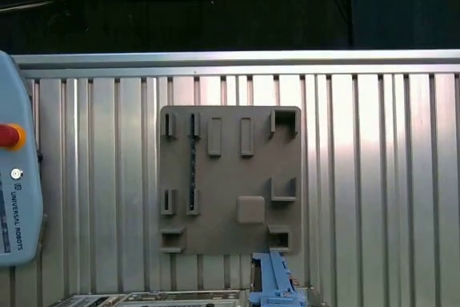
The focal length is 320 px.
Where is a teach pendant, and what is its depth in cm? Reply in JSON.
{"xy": [16, 160], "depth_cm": 42.3}
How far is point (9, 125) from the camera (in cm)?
42.2
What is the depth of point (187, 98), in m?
0.47
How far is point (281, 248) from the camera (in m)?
0.43
